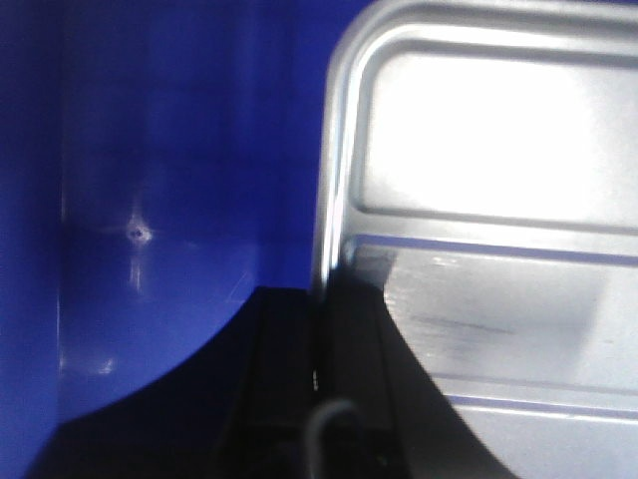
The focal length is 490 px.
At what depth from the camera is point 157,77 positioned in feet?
0.707

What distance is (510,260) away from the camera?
0.129 m

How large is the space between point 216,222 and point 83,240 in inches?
2.41

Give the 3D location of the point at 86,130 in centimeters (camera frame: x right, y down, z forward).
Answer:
(-9.8, -3.9, 21.9)

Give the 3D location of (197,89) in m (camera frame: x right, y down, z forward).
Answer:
(-0.048, -0.056, 0.216)

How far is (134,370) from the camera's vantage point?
237 millimetres

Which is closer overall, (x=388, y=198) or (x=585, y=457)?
(x=388, y=198)

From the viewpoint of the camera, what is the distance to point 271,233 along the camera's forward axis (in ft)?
0.733

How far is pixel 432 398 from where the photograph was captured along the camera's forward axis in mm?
77

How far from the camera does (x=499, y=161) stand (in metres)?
0.114

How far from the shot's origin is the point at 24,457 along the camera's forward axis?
0.660ft

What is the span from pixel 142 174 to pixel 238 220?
1.90 inches

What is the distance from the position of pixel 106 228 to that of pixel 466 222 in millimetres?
170

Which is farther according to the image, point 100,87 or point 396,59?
point 100,87

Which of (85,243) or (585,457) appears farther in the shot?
(85,243)

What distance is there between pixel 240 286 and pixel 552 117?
0.522 ft

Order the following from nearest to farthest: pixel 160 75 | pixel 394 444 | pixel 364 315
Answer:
pixel 394 444 → pixel 364 315 → pixel 160 75

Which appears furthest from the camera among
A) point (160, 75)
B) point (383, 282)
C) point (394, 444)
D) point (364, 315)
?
point (160, 75)

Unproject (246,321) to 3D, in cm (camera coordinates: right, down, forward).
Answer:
(-1.2, 2.1, 9.7)

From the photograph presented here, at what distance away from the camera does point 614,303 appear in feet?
0.432

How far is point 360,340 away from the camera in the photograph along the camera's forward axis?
92mm

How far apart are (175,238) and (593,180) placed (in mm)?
172
